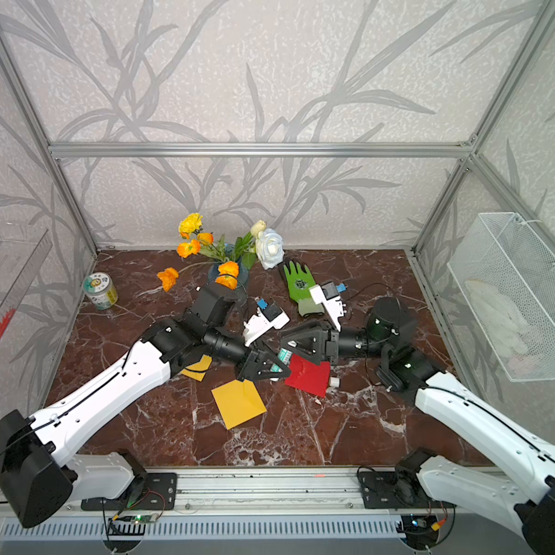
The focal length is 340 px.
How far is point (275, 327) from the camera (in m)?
0.612
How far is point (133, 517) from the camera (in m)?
0.719
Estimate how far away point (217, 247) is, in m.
0.885
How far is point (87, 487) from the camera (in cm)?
53.4
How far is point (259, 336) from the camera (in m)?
0.604
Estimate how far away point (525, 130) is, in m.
0.815
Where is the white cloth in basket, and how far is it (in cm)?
(504, 324), 77.6 cm
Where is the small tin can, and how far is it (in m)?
(99, 286), 1.016 m
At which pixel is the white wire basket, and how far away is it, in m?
(543, 320), 0.619 m
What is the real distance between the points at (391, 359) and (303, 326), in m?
0.167
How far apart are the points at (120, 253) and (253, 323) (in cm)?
78.6
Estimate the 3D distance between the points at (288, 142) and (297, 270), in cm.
40.8
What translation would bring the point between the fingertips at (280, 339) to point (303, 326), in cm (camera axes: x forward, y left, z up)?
1.9, -4.8, 2.3
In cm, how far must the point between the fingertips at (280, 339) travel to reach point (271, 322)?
6.1
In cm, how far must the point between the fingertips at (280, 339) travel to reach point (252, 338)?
7.1
